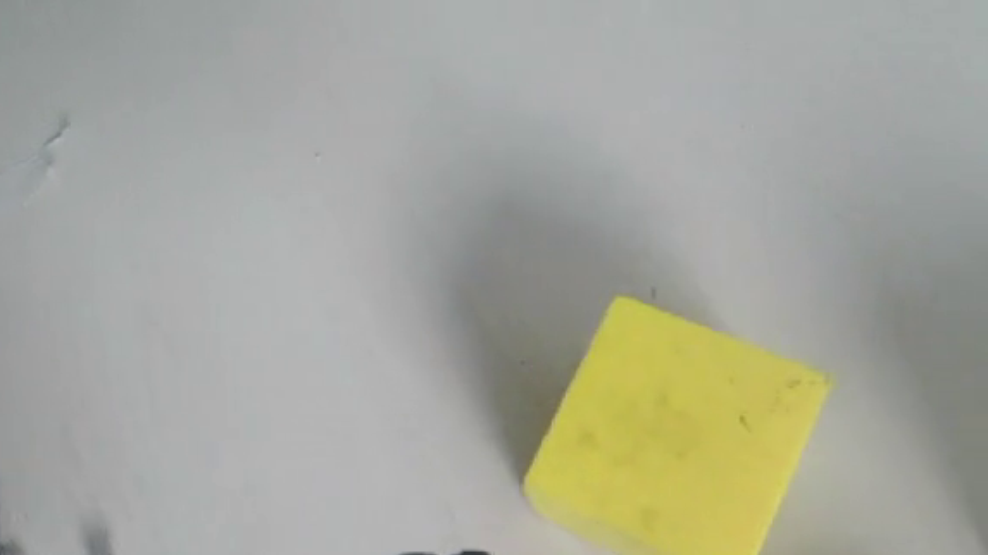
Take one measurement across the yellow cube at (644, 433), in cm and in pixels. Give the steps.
Physical size ~ 5.9 cm
Edges: (562, 398), (785, 493)
Apparent size = sqrt((785 - 562)**2 + (493 - 398)**2) = 242 px
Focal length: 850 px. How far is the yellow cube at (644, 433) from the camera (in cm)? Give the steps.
Distance = focal length * physical size / apparent size = 850 * 5.9 / 242 = 20.7 cm
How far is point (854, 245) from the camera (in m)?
0.282
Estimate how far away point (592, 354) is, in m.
0.228
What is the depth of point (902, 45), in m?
0.299
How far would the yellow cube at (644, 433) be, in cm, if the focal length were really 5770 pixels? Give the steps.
Distance = focal length * physical size / apparent size = 5770 * 5.9 / 242 = 140.7 cm
